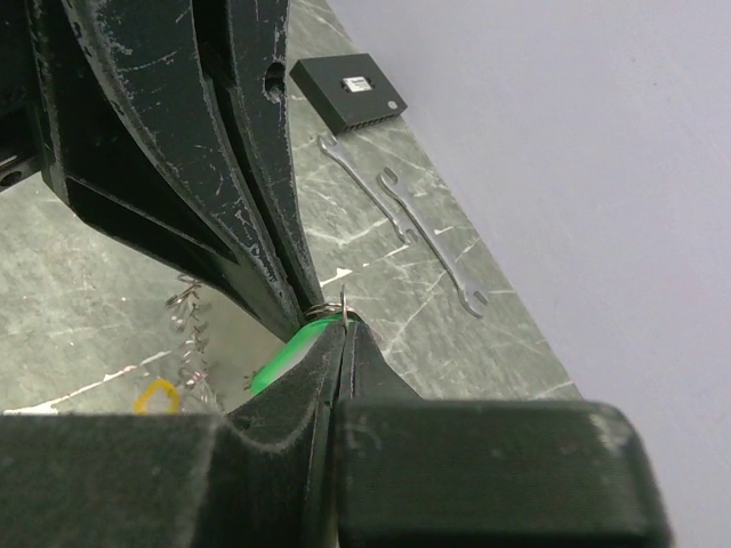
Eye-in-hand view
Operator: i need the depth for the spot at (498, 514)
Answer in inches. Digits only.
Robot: 1.2
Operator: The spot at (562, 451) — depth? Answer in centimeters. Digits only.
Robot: 3.2
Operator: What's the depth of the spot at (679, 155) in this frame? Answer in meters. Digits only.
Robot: 0.553
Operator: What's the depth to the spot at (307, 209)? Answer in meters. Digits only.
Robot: 0.527
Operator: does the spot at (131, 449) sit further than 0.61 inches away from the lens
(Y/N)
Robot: Y
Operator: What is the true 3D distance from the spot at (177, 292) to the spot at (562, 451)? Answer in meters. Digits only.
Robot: 0.396
